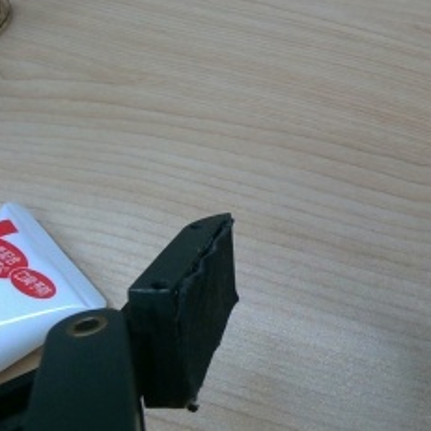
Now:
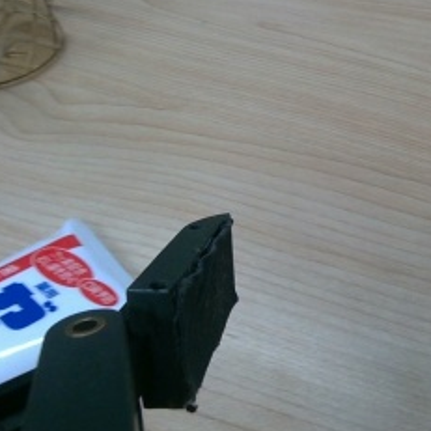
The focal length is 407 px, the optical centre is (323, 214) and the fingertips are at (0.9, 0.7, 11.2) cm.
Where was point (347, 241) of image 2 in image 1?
[315, 223]
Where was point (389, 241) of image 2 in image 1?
[360, 222]
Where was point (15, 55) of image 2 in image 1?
out of view
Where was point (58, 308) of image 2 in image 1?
out of view
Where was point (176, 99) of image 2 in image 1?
[133, 73]
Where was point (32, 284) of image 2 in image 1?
out of view
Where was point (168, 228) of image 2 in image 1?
[120, 212]
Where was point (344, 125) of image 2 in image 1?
[314, 99]
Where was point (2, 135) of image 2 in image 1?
out of view
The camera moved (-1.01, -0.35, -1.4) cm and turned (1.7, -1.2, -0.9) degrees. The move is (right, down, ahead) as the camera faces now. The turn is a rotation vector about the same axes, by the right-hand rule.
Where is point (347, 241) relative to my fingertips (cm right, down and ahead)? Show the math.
In image 1: (315, 223)
Lens distortion: small
With the camera's turn undone = (315, 223) rotated by (-1.7, 1.2, 0.9) degrees = (323, 235)
Shift in x = 323 - 347 = -24 px
Pixels from centre = 323 - 323 = 0 px
Depth = (focal length * move right - pixels from centre * move ahead) / shift = (407 * (-1.01) - 0 * (-1.4)) / (-24) = (-411.07 - 0) / (-24) = -411.07 / (-24) = 17.1 cm
Right of the camera = (x - centre x) * depth / focal length = (347 - 323) * 17.1 / 407 = 1.0 cm
Down from the camera = (y - centre y) * depth / focal length = (241 - 214) * 17.1 / 407 = 1.1 cm
Offset = (right, down, depth) - fingertips = (1.0, 1.1, 17.1) - (0.9, 0.7, 11.2) = (0.1, 0.4, 5.9) cm
If I closed now, would that point be between the fingertips? no
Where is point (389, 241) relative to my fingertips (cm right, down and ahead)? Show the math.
In image 1: (360, 222)
Lens distortion: small
With the camera's turn undone = (360, 222) rotated by (-1.7, 1.2, 0.9) degrees = (368, 235)
Shift in x = 368 - 389 = -21 px
Pixels from centre = 368 - 323 = 45 px
Depth = (focal length * move right - pixels from centre * move ahead) / shift = (407 * (-1.01) - 45 * (-1.4)) / (-21) = (-411.07 - (-63)) / (-21) = -348.07 / (-21) = 16.6 cm
Right of the camera = (x - centre x) * depth / focal length = (389 - 323) * 16.6 / 407 = 2.7 cm
Down from the camera = (y - centre y) * depth / focal length = (241 - 214) * 16.6 / 407 = 1.1 cm
Offset = (right, down, depth) - fingertips = (2.7, 1.1, 16.6) - (0.9, 0.7, 11.2) = (1.8, 0.4, 5.4) cm
If I closed now, would that point be between the fingertips? no
